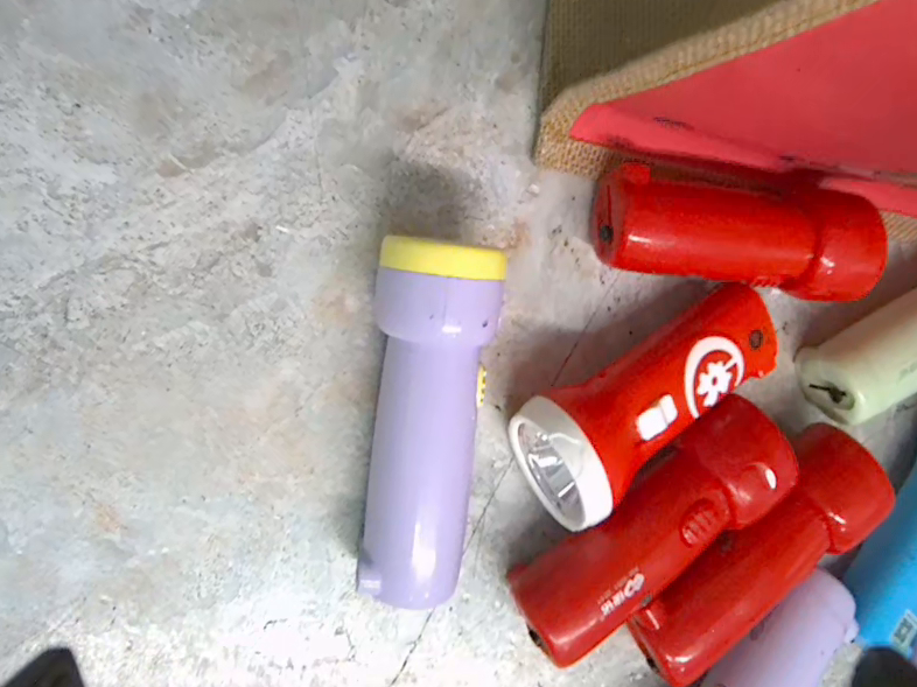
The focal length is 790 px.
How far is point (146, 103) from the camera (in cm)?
26.9
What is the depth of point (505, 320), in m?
0.316
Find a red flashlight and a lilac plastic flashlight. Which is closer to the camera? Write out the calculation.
Red flashlight: pixel (723, 476), depth ≈ 30.4 cm
Lilac plastic flashlight: pixel (435, 282), depth ≈ 26.0 cm
Comparison: 26.0 < 30.4
Answer: lilac plastic flashlight
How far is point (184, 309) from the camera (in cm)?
27.4
